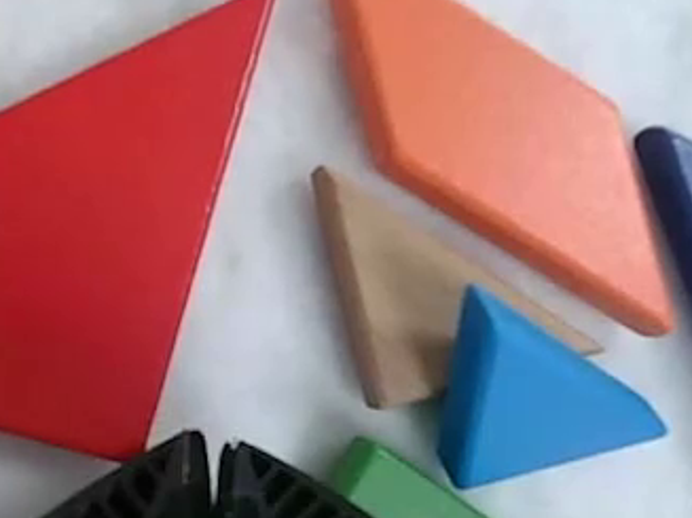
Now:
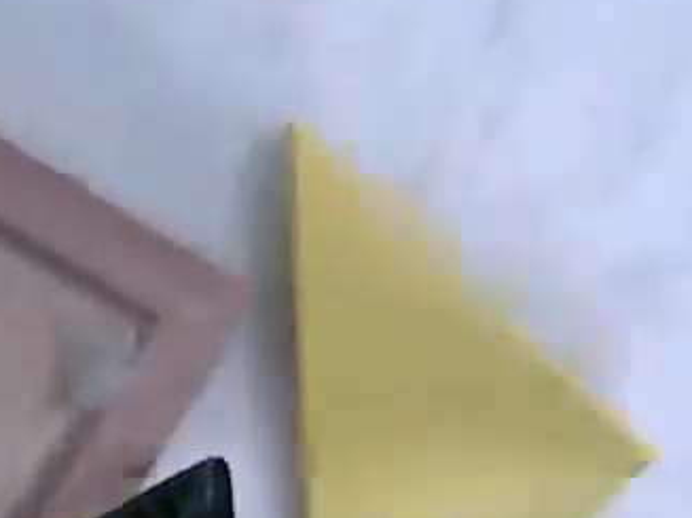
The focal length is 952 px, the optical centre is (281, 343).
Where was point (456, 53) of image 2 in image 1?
out of view
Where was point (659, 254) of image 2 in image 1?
out of view
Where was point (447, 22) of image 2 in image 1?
out of view
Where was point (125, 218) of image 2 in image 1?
out of view
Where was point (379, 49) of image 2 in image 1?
out of view
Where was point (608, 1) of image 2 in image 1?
out of view
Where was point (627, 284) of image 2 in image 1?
out of view
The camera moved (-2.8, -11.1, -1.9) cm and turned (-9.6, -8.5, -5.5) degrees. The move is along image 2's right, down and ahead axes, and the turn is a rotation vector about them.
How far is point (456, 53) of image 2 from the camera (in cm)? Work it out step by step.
Match in image 1: out of view, so can't triangulate
Estimated depth: about 13.0 cm
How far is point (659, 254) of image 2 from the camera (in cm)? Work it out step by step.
Match in image 1: out of view, so can't triangulate
Estimated depth: about 13.3 cm
